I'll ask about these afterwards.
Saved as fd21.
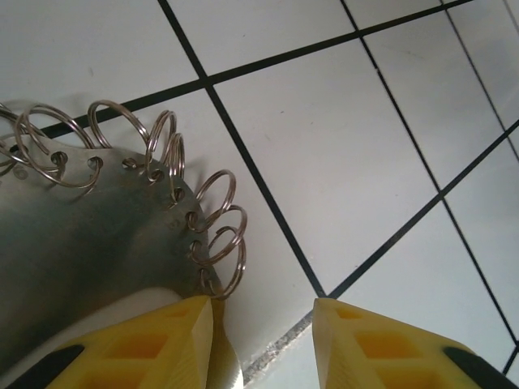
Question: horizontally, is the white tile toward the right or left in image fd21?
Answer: right

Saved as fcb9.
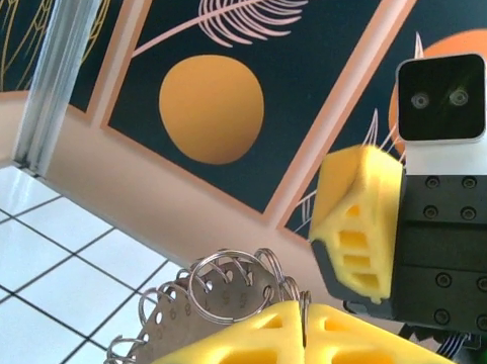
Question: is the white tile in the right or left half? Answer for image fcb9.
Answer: left

